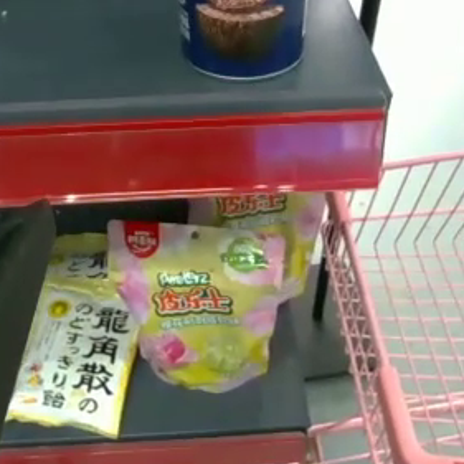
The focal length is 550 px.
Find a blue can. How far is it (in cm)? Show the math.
Location: (245, 0)
Endpoints: (182, 9), (304, 9)
Size in the image = 304 - 182 = 122 px
Real size ≈ 5.7 cm
Distance = focal length · real size / size in the image = 550 · 5.7 / 122 = 25.7 cm
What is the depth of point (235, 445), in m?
0.577
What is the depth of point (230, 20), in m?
0.245
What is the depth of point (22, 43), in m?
0.301
